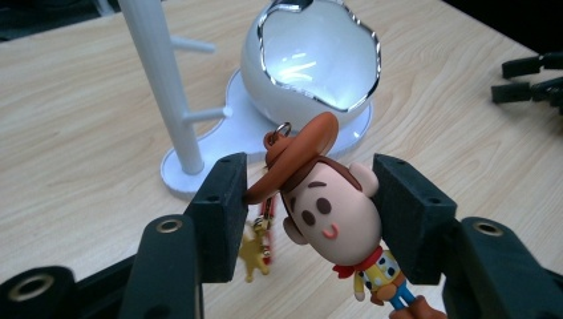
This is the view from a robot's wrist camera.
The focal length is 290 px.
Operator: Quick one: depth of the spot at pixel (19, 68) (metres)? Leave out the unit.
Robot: 0.334
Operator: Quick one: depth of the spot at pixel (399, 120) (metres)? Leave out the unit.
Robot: 0.344
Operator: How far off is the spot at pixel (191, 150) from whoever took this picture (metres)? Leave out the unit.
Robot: 0.242
